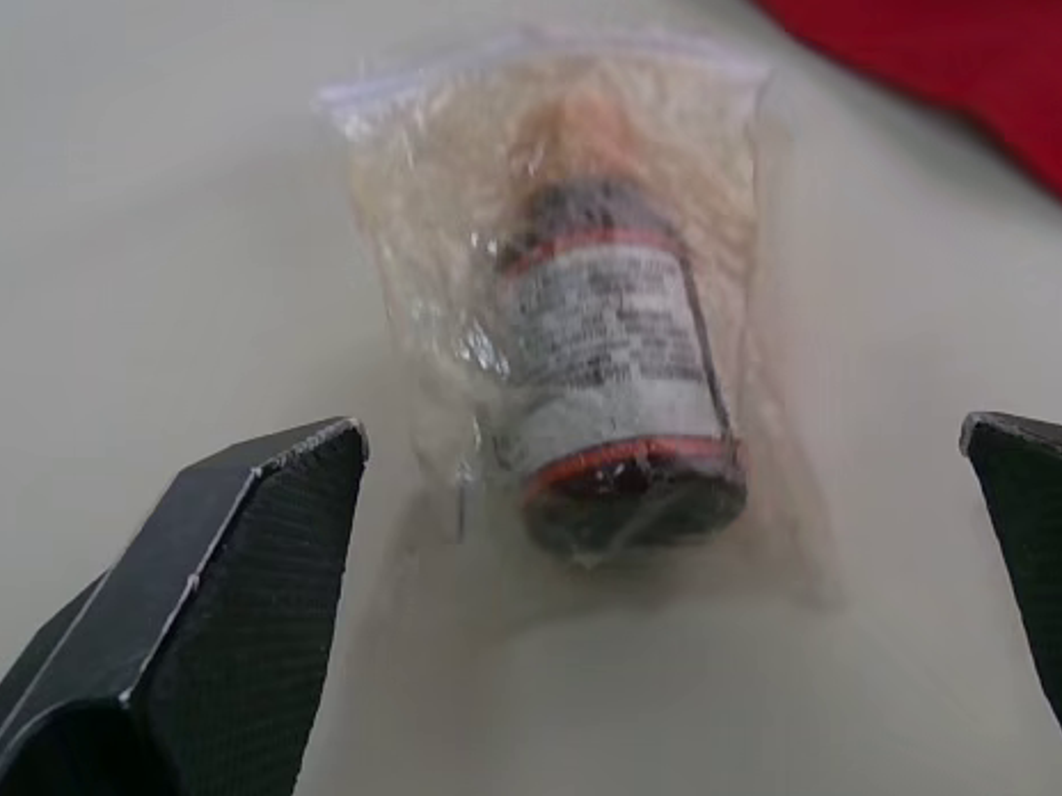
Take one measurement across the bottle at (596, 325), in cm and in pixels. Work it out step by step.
Physical size ≈ 2.5 cm
Edges: (505, 349), (698, 299)
Apparent size = sqrt((698 - 505)^2 + (349 - 299)^2) = 199 px
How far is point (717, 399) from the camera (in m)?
0.11
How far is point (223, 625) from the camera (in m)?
0.07
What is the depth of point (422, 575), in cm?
10.9
